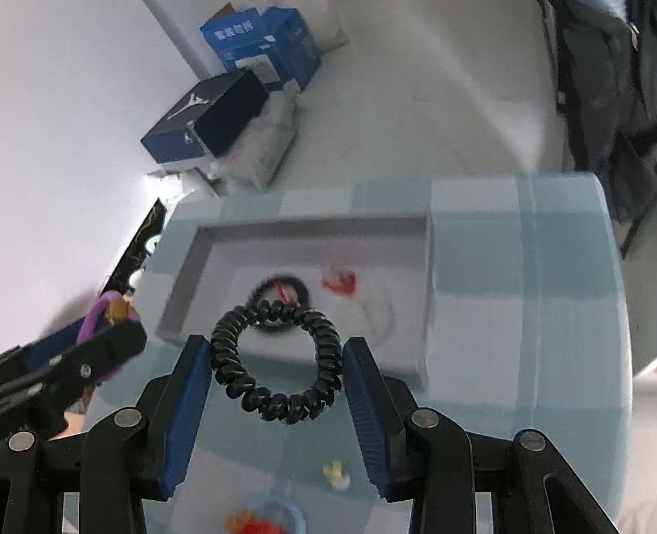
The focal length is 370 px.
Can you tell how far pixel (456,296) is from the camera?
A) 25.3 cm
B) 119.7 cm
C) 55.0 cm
A)
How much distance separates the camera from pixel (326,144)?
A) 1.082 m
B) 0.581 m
A)
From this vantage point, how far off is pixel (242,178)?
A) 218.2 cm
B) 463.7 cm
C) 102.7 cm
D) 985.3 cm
C)
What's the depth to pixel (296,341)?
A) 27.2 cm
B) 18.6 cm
A)
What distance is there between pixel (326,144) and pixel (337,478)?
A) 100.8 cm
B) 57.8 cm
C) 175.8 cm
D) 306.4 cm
A)
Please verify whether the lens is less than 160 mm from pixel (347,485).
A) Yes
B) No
B)
